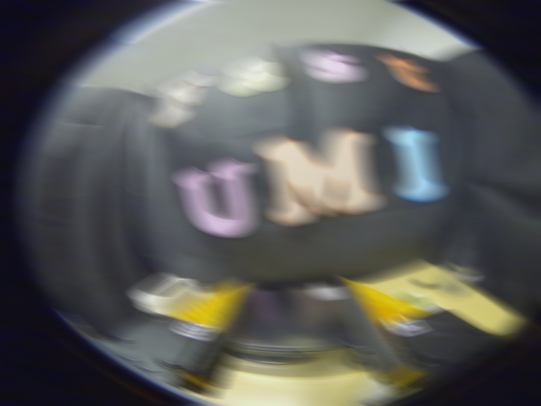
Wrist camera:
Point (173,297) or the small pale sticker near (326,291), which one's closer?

the small pale sticker near (326,291)

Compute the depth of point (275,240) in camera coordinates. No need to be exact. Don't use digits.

sixty-six centimetres

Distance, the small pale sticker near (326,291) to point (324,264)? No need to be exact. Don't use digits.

thirty centimetres

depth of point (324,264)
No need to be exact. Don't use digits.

sixty-three centimetres

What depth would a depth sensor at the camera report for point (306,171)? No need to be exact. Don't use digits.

sixty centimetres

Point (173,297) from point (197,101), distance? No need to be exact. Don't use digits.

ninety-two centimetres

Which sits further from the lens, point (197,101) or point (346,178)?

point (197,101)

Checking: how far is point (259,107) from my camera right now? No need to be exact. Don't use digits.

sixty-four centimetres

